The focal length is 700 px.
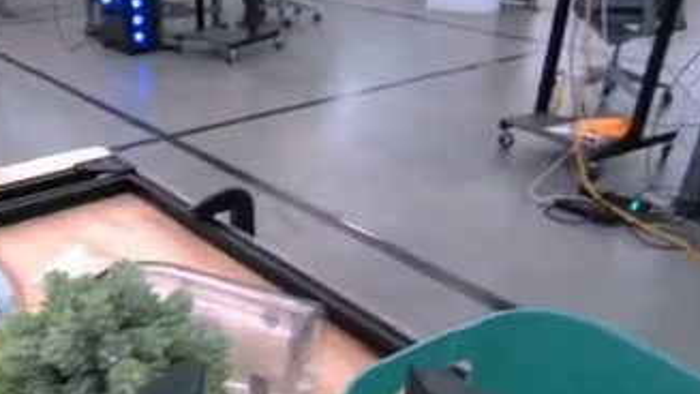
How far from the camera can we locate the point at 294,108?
421.6cm

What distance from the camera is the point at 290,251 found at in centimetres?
259.0

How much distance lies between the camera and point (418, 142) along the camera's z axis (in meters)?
3.758

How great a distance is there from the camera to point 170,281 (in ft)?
1.729

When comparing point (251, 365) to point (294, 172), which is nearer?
point (251, 365)

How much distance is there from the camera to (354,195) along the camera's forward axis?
3081 millimetres

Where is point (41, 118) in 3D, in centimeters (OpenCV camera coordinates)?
(-175.0, -45.2, 381.5)

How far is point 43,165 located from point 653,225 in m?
2.650

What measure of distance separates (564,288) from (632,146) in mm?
1212

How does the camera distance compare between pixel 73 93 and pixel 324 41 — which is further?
pixel 324 41

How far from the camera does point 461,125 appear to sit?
13.268ft

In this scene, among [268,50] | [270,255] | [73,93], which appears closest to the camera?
[270,255]

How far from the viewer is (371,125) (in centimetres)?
397.7

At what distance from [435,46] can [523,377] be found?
5.504m

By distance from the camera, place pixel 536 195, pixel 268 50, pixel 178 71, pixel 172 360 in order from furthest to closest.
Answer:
pixel 268 50 > pixel 178 71 > pixel 536 195 > pixel 172 360

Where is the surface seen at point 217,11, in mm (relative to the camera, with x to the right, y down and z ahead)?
(-1048, -1433, 5507)

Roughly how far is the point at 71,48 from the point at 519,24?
12.320 ft

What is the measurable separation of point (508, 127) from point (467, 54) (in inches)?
79.56

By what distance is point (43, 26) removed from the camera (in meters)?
5.853

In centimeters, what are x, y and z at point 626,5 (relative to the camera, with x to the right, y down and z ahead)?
(133.3, -92.9, 380.1)

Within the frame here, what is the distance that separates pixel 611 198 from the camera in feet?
10.389

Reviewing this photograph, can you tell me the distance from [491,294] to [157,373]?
84.55 inches

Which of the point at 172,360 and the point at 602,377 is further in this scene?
the point at 602,377
